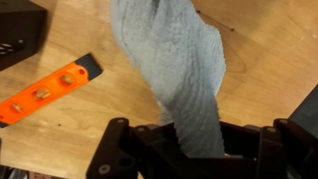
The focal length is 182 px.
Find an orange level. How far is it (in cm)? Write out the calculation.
Location: (53, 87)
Opposite edges: (40, 80), (52, 101)
Size in pixels = √((52 − 40)² + (101 − 80)²) = 24 px
True size ≈ 4.3 cm
Depth = focal length × true size / size in pixels = 182 × 4.3 / 24 = 32.6 cm
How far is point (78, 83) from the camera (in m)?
0.318
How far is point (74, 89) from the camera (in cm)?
32.9
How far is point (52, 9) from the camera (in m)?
0.278
